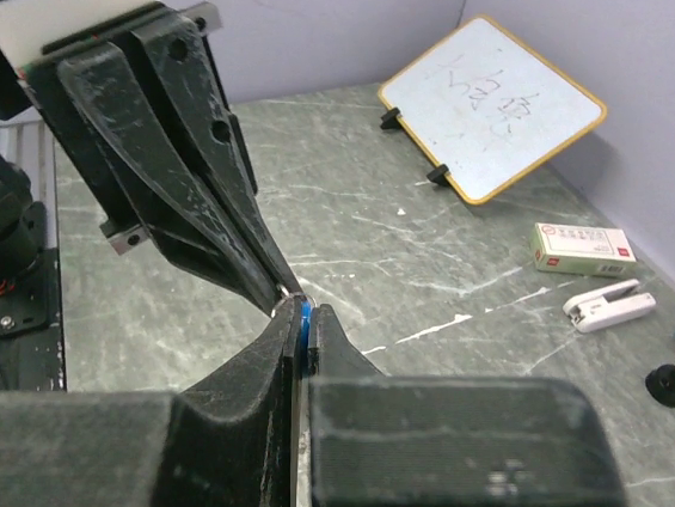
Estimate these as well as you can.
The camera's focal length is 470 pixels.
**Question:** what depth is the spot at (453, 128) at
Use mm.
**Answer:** roughly 697 mm

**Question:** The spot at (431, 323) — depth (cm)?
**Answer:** roughly 53.6 cm

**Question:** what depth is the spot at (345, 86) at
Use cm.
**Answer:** roughly 88.6 cm

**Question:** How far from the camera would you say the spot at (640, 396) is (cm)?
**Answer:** roughly 49.8 cm

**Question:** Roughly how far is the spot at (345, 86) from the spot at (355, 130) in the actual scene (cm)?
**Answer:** roughly 16.5 cm

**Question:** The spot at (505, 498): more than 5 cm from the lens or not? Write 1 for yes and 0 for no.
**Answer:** 0

